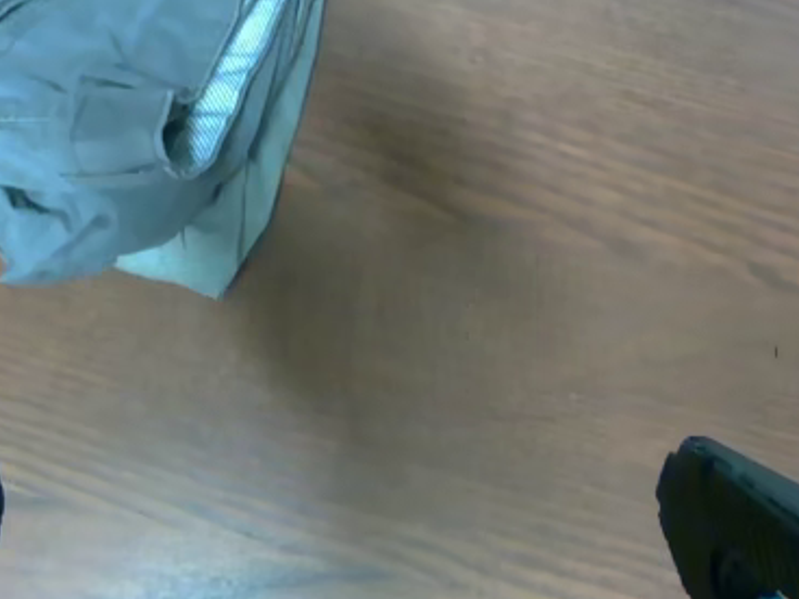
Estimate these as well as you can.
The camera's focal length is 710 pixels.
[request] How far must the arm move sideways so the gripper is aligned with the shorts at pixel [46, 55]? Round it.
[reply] left by 5 in
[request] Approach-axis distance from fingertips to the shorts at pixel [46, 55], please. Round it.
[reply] ~10 in
